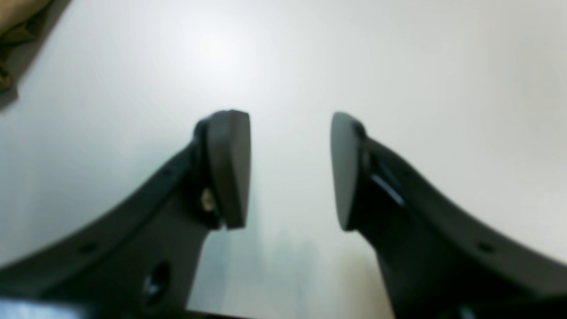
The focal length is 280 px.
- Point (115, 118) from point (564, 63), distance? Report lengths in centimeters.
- 30.8 cm
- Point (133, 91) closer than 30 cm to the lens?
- Yes
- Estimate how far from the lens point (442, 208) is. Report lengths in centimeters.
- 6.5 cm
